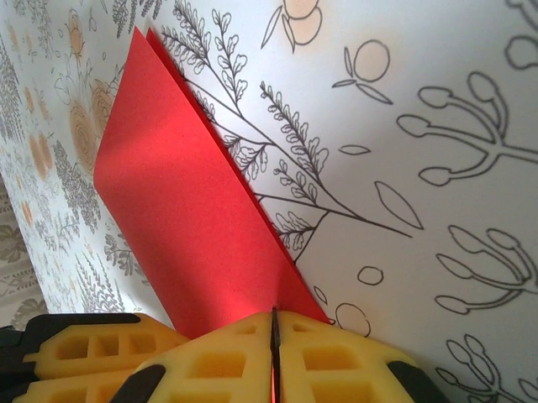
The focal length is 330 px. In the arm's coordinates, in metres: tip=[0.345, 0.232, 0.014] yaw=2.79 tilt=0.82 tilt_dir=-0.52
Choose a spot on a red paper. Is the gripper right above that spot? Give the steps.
Red paper: pixel (208, 249)
Going straight down, the gripper lands at: (280, 322)
Offset right in the picture ~ -0.031 m
Offset up in the picture ~ 0.013 m
Picture right, in the arm's axes = (cos(yaw), sin(yaw)) = (cos(2.79), sin(2.79)) = (-0.939, 0.344)
Picture up, in the arm's axes = (-sin(yaw), cos(yaw)) = (-0.344, -0.939)
Move = offset right * picture right + offset up * picture up = -0.031 * (-0.939, 0.344) + 0.013 * (-0.344, -0.939) = (0.025, -0.023) m
Goal = tip + move = (0.345, 0.232) + (0.025, -0.023) = (0.370, 0.209) m
Distance to move = sqrt(0.025**2 + (-0.023)**2) = 0.034 m
Lined up (within 0.02 m)? 0.034 >= 0.02, so no
